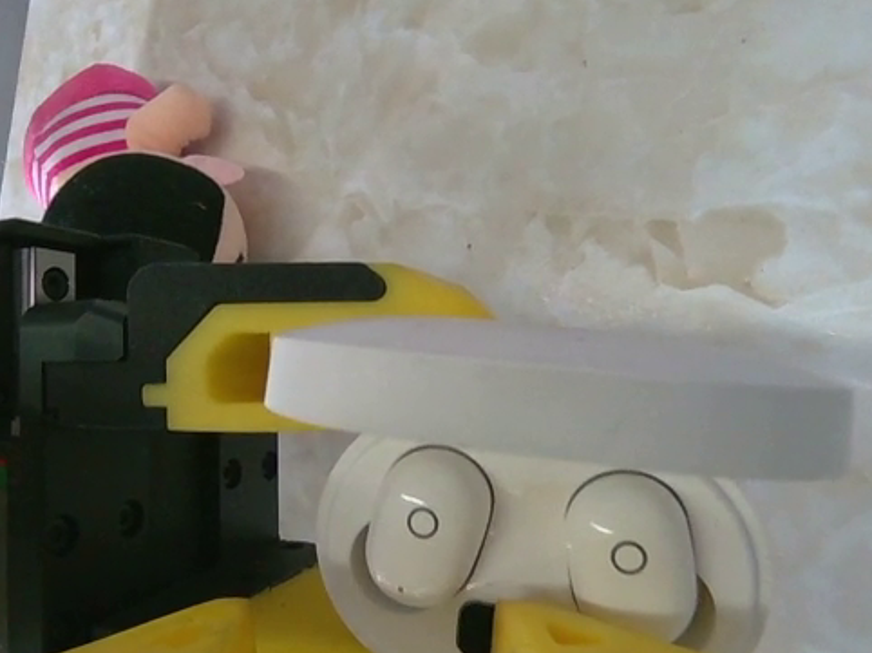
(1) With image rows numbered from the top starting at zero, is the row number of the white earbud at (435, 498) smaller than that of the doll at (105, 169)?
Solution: no
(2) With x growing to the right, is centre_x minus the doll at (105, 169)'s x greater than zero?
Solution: yes
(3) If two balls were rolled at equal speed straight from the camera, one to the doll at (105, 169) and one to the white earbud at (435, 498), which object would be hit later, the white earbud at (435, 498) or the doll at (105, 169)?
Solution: the doll
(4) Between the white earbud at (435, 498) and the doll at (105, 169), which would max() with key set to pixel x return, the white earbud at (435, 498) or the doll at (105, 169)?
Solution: the white earbud
